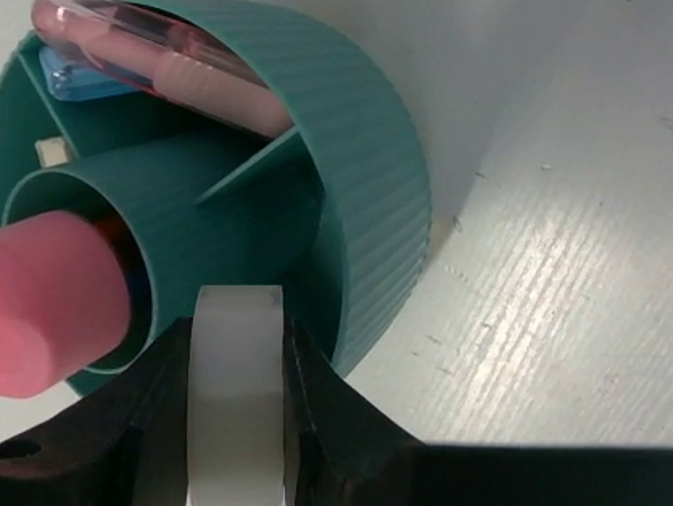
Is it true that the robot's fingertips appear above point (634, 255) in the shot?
no
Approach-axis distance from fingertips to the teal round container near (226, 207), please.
5.1cm
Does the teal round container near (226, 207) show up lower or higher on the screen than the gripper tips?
higher
